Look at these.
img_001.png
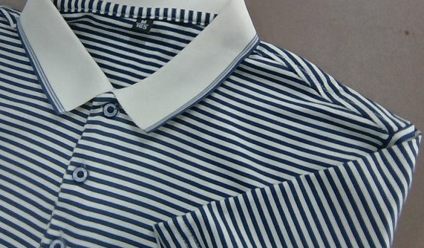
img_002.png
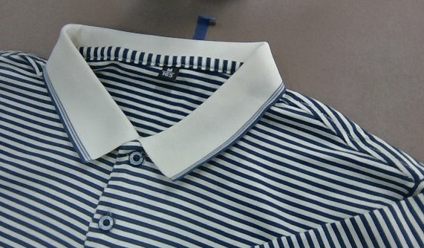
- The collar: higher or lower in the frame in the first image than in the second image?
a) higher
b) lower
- a) higher
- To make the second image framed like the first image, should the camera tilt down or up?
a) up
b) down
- b) down
